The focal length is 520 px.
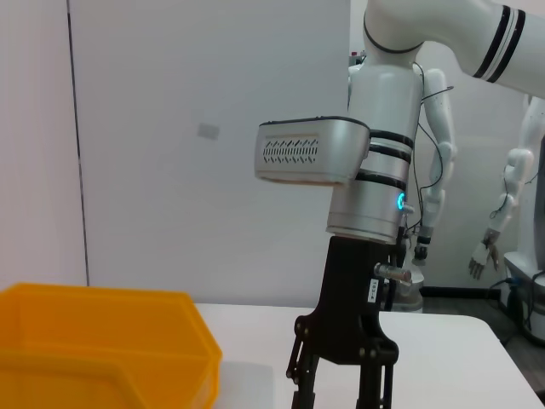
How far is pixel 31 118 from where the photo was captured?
26.52 inches

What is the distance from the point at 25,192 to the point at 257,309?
1.161 feet

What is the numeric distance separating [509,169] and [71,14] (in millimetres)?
2045

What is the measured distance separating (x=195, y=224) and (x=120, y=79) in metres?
0.24

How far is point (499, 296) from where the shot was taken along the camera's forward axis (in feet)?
9.07

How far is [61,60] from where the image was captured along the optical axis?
73.8 cm

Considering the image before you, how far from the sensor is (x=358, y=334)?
0.38 meters

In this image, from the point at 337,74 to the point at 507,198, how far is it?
1822 millimetres

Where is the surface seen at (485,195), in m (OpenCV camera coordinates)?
(1.124, -0.057, 2.683)

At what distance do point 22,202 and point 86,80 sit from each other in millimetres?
211

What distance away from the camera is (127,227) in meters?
0.80

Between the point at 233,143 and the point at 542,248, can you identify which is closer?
the point at 233,143

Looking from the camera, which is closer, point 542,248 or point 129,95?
point 129,95

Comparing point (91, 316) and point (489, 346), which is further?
point (489, 346)

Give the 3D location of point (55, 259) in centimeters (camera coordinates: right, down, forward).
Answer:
(-29.7, 7.5, 73.7)

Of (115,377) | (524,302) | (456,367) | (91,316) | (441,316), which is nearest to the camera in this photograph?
(115,377)

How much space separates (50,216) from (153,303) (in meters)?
0.30

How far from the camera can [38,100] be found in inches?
27.06

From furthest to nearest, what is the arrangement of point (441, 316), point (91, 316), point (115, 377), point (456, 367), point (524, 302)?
1. point (524, 302)
2. point (441, 316)
3. point (456, 367)
4. point (91, 316)
5. point (115, 377)

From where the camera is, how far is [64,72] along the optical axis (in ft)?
2.44

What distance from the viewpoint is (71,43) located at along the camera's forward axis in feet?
2.48

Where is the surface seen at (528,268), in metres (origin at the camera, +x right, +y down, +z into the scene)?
(1.256, 0.299, 2.515)

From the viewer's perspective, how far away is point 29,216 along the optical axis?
0.67 meters
